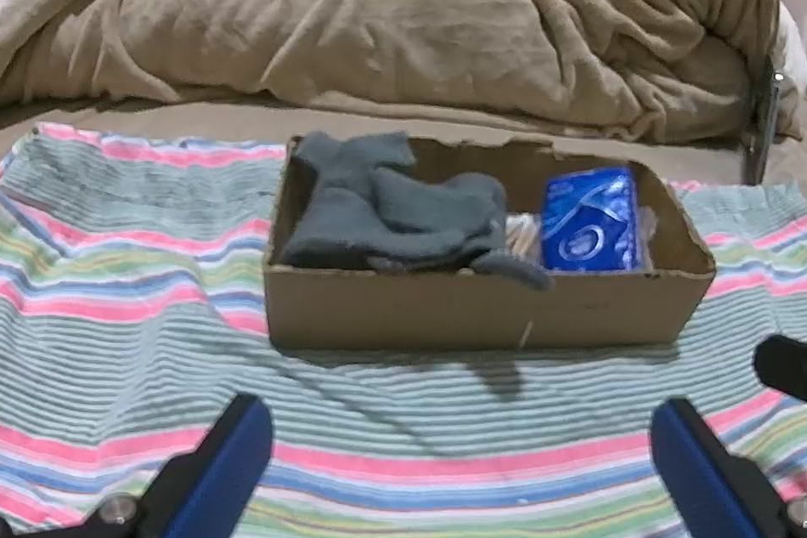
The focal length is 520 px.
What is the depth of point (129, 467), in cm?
20.4
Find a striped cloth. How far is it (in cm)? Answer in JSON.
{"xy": [376, 481], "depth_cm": 23.7}
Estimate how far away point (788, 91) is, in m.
0.729
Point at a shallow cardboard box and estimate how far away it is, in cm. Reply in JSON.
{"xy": [487, 311], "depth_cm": 27.3}
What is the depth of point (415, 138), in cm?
33.5
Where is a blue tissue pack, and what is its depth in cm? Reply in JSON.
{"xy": [586, 222], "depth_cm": 29.8}
